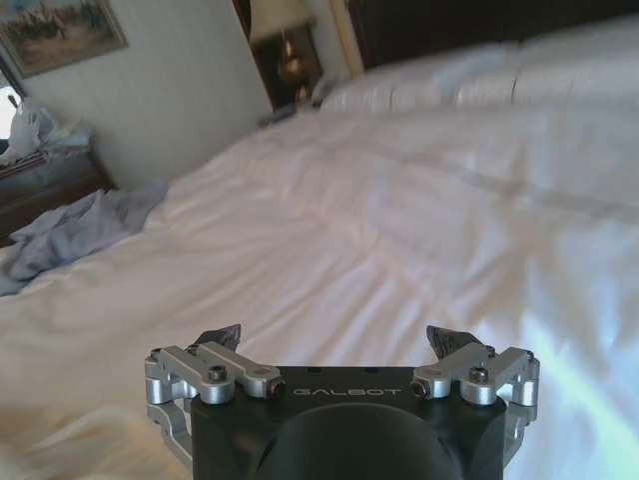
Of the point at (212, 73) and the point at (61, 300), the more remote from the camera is the point at (212, 73).
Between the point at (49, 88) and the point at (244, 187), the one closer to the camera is the point at (244, 187).
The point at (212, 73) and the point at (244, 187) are 279 cm apart.
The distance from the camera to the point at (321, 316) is 49 cm.
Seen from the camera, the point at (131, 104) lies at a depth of 322 cm.
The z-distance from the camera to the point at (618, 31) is 95 cm.
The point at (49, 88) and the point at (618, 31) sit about 347 cm from each other.
